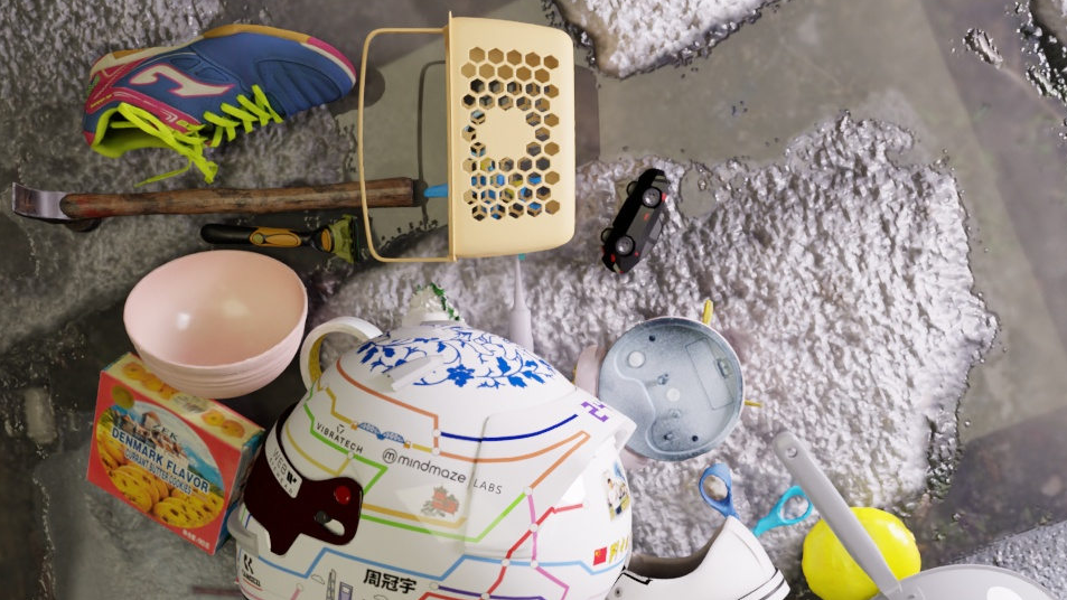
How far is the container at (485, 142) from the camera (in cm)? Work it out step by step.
Edges: (452, 14), (452, 261)
Real span across the view ≈ 19.5 cm
Span in pixels = 261 - 14 = 247 px
Focal length ≈ 1030 px
Distance from the camera = focal length · real span / span in pixels = 1030 · 19.5 / 247 = 81.3 cm
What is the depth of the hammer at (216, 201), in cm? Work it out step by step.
Edges: (11, 206), (426, 201)
Real span across the view ≈ 35.5 cm
Span in pixels = √((426 - 11)² + (206 - 201)²) = 415 px
Distance from the camera = focal length · real span / span in pixels = 1030 · 35.5 / 415 = 88.1 cm
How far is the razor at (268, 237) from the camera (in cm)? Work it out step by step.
Edges: (203, 239), (357, 239)
Real span across the view ≈ 13.5 cm
Span in pixels = 357 - 203 = 154 px
Distance from the camera = focal length · real span / span in pixels = 1030 · 13.5 / 154 = 90.3 cm
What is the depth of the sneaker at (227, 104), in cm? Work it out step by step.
Edges: (83, 132), (355, 68)
Real span across the view ≈ 23.8 cm
Span in pixels = √((355 - 83)² + (132 - 68)²) = 279 px
Distance from the camera = focal length · real span / span in pixels = 1030 · 23.8 / 279 = 87.9 cm
